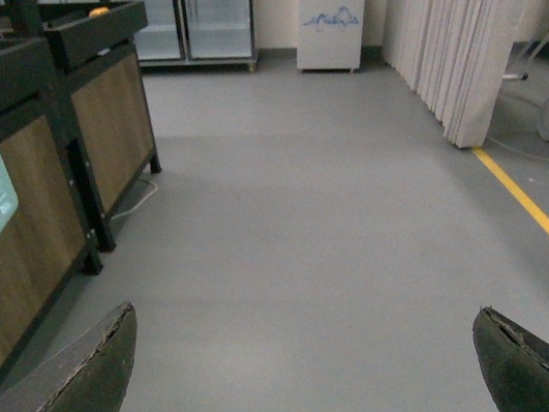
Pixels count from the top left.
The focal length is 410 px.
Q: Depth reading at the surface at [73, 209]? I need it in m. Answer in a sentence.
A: I'd say 1.131 m.
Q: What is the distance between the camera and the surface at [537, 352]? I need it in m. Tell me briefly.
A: Roughly 0.079 m from the viewpoint.
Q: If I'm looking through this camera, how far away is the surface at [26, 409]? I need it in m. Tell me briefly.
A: Maybe 0.063 m.
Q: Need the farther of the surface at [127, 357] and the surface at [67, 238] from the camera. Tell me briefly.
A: Probably the surface at [67, 238].
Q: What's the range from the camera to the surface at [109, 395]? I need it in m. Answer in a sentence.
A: It's 0.083 m away.
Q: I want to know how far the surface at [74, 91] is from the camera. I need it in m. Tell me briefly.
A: Close to 1.139 m.
